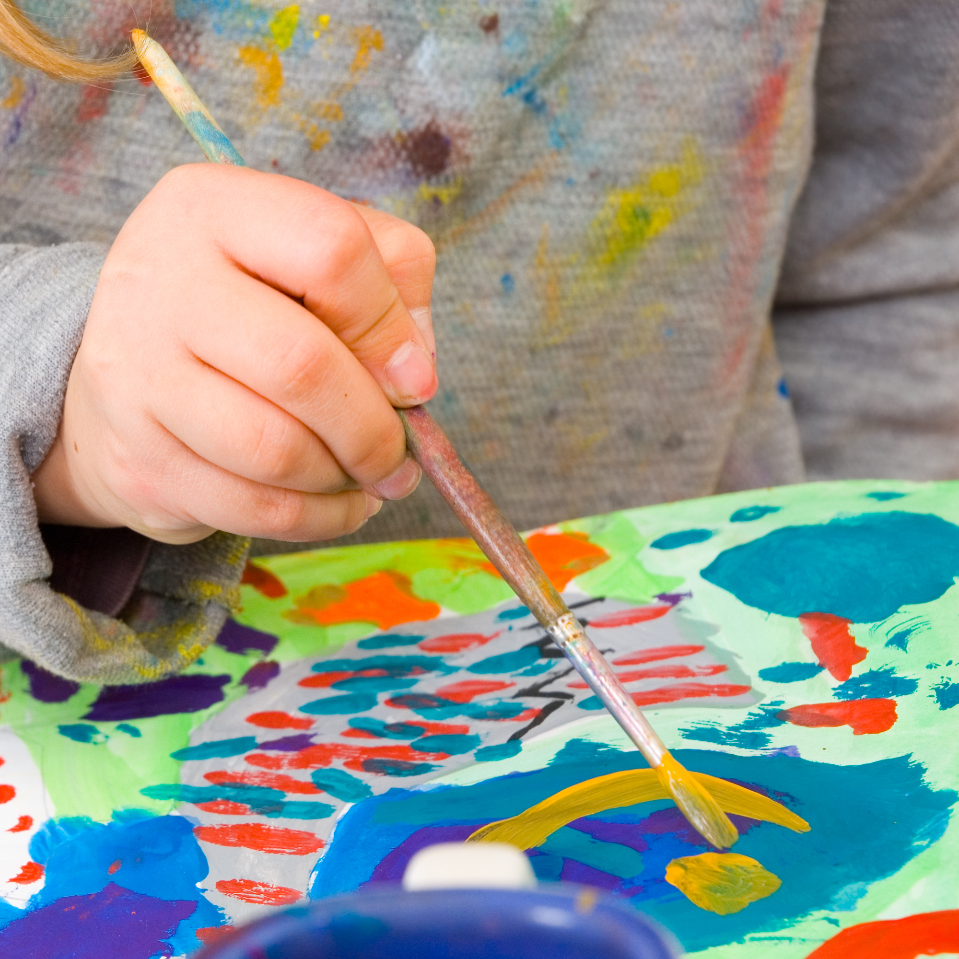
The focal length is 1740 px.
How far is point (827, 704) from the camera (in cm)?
31.4
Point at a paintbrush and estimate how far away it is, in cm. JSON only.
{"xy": [480, 515], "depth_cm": 30.1}
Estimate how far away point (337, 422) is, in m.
0.295
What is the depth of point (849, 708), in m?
0.311
